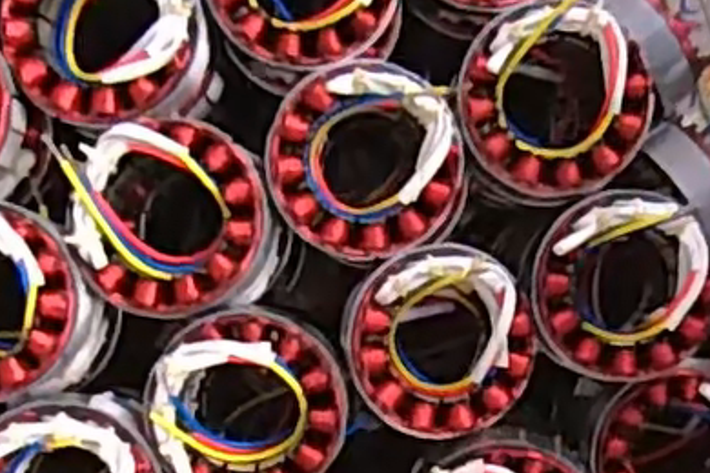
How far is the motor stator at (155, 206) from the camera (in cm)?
50.0
